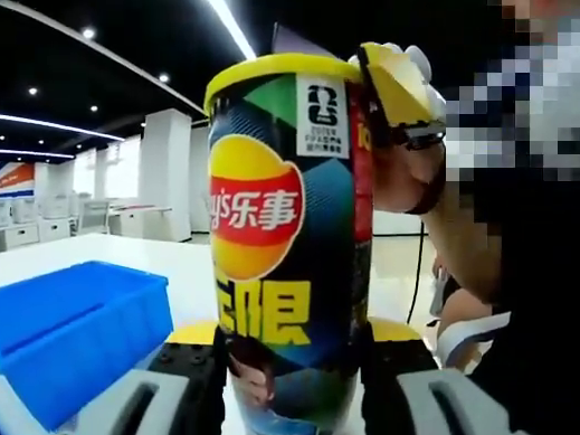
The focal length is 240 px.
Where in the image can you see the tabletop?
(62, 256)

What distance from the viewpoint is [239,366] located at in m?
0.076

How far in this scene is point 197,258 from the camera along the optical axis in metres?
0.574

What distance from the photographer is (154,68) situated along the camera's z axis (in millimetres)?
2594

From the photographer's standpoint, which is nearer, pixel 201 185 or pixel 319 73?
pixel 319 73

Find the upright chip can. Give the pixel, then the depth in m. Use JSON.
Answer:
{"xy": [285, 262], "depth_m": 0.067}

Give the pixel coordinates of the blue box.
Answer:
[73,329]

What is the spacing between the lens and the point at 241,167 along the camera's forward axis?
68mm

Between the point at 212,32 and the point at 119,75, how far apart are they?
177.4cm

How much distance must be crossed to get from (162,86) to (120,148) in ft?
9.220

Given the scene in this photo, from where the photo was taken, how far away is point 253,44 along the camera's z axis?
236.7cm

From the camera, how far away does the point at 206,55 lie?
259.5cm

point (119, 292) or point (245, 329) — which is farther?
point (119, 292)

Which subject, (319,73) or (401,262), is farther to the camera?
(401,262)

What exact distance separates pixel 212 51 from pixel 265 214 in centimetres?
353.6

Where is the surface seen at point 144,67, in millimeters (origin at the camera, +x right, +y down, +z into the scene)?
(-2171, -2193, 2462)

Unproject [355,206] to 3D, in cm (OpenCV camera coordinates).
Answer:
(2.0, -0.3, 7.1)

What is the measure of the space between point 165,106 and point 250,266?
5142 mm

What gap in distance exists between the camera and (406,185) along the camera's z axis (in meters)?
0.178

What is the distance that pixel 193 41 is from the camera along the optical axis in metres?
2.237
